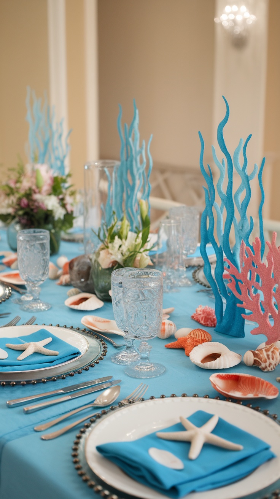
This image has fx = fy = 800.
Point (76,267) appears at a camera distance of 1580mm.
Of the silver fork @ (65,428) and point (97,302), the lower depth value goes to the silver fork @ (65,428).
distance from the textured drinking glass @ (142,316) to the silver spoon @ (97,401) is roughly 148mm
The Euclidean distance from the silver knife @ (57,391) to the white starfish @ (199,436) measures 245mm.
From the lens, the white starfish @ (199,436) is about 933mm away.
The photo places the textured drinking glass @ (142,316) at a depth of 1146mm.
